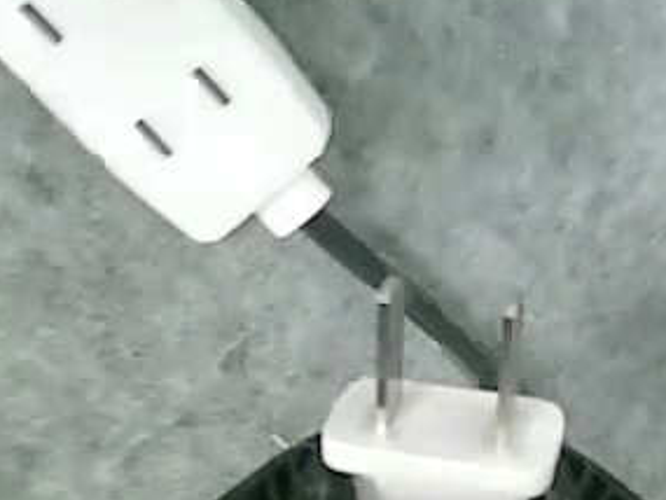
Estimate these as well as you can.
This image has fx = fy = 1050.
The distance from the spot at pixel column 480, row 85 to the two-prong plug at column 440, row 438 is 0.082 metres.
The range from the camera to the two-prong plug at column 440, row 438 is 0.119 metres.
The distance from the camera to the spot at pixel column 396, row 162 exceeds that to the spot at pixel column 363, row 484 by 0.066 metres.
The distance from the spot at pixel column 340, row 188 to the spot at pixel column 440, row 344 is 0.035 metres.
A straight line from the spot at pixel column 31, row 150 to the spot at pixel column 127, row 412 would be 0.050 metres long.
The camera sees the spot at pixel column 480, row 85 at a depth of 0.182 metres.
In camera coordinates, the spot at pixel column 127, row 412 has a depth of 0.202 metres.
